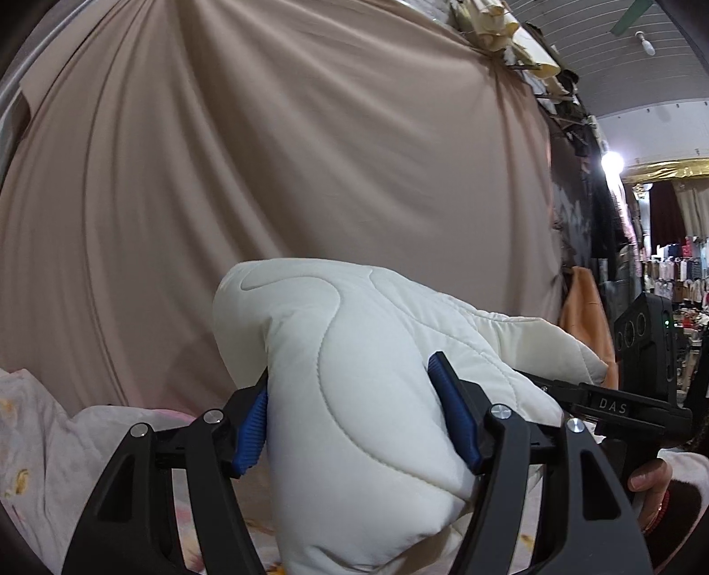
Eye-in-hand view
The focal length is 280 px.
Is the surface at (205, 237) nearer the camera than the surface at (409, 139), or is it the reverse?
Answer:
surface at (205, 237)
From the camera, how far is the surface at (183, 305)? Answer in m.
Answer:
0.398
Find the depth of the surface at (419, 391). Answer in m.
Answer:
0.100
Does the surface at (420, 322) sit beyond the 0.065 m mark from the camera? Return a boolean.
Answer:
True
